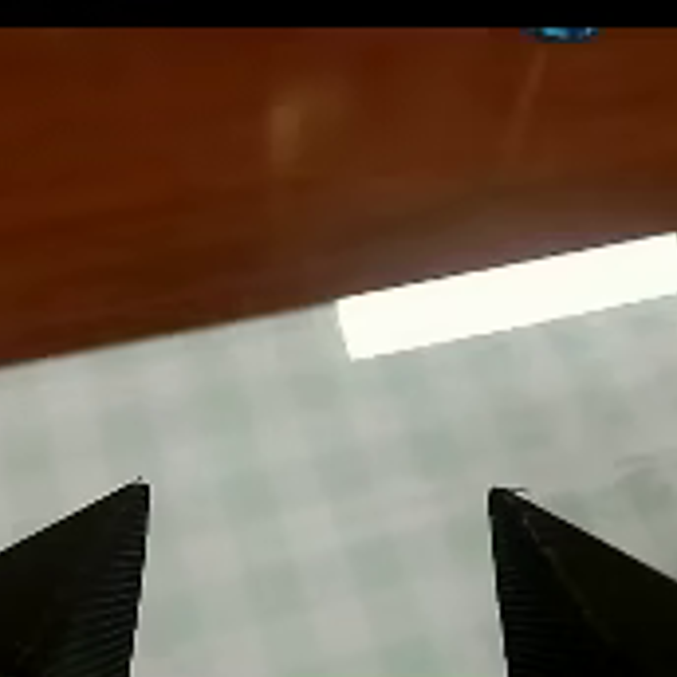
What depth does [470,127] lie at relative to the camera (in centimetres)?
95.3

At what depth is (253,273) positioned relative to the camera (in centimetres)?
82.4

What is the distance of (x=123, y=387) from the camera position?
2.422ft

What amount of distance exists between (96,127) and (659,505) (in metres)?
0.606

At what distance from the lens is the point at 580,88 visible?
100.3 centimetres

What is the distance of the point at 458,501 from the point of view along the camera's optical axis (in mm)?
712

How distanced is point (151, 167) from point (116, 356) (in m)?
0.217

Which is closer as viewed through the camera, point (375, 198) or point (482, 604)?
point (482, 604)

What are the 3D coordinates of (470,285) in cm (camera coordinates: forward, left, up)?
(82.7, -11.5, 4.6)

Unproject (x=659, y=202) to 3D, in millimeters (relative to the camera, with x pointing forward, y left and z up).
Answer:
(917, -309, 131)

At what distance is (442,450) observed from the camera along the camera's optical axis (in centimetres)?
73.5

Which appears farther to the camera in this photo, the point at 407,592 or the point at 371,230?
the point at 371,230

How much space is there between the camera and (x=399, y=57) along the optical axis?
3.287 feet

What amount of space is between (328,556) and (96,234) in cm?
35.9

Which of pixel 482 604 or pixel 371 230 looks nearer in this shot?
pixel 482 604

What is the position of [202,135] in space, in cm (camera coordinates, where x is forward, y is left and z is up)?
(91.3, 13.0, 19.4)

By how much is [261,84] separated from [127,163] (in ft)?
0.551

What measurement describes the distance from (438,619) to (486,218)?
0.388 m

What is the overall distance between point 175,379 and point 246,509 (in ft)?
0.408

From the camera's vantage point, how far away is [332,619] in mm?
652

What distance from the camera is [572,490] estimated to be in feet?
2.385
